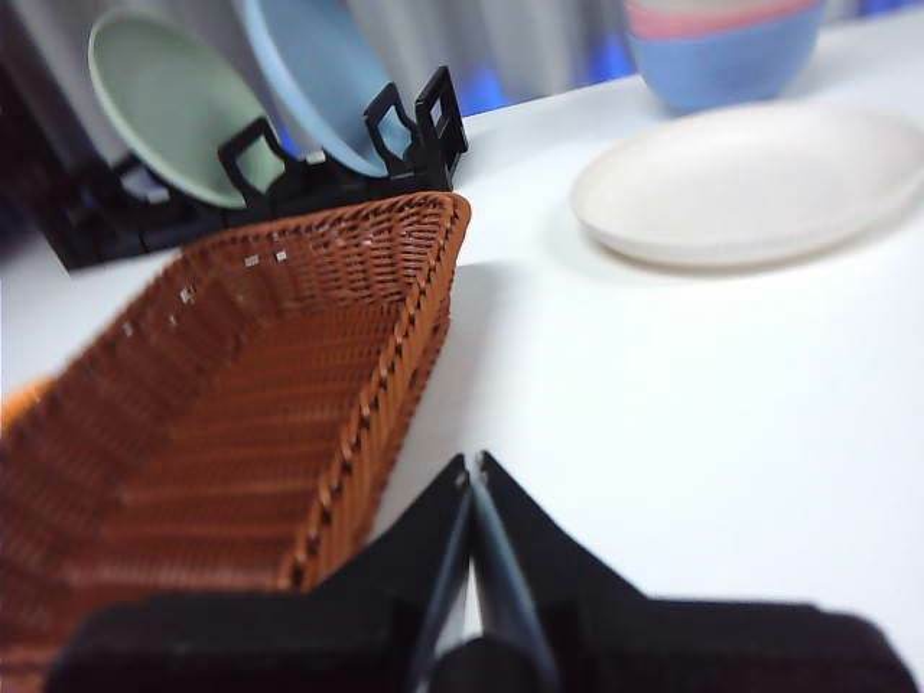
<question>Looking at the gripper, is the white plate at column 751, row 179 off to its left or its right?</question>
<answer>right</answer>
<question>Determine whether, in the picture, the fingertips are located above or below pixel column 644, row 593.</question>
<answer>above</answer>
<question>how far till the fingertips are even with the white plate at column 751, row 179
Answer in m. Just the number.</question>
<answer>0.340</answer>
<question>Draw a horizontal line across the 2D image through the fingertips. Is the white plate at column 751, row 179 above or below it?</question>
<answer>above</answer>
